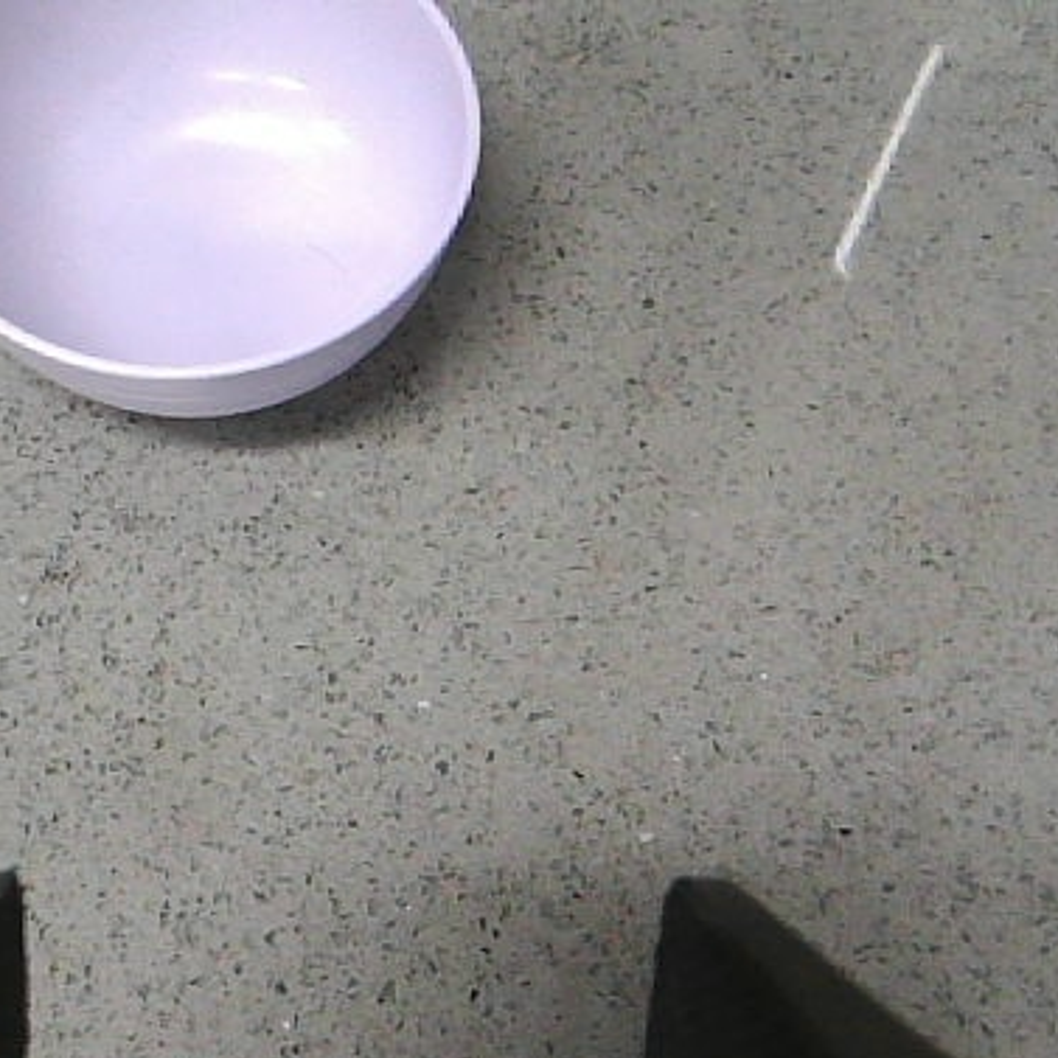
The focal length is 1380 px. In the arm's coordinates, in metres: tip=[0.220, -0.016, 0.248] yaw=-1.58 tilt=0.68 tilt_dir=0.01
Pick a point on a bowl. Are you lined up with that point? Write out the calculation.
Bowl: at (186, 183)
Spot straight below the gripper: (348, 1031)
Error right in the image ≈ -0.045 m
Error up in the image ≈ 0.213 m
Image right, in the arm's axes = (cos(yaw), sin(yaw)) = (cos(-1.58), sin(-1.58)) = (-0.009, -1.000)
Image up, in the arm's axes = (-sin(yaw), cos(yaw)) = (1.000, -0.009)
Move = error right × image right + error up × image up = -0.045 × (-0.009, -1.000) + 0.213 × (1.000, -0.009) = (0.213, 0.043) m
Target = tip + move = (0.220, -0.016) + (0.213, 0.043) = (0.433, 0.027) m
Length of the move = √(0.213² + 0.043²) = 0.217 m
Lined up (within 0.02 m)? 0.217 ≥ 0.02, so no
